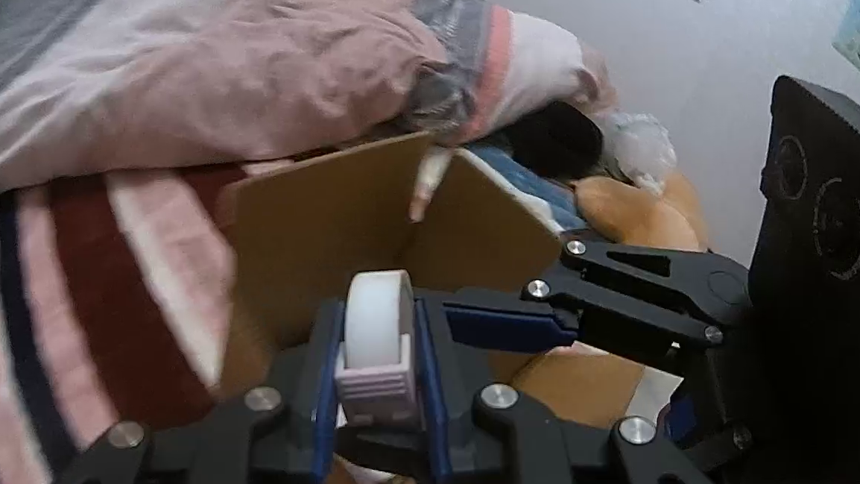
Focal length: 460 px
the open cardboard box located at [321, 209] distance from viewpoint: 0.249 m
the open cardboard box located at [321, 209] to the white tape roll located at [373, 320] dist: 0.152 m
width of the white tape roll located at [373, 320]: 0.016 m
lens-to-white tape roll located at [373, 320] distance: 0.101 m
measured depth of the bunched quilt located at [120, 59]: 0.432 m
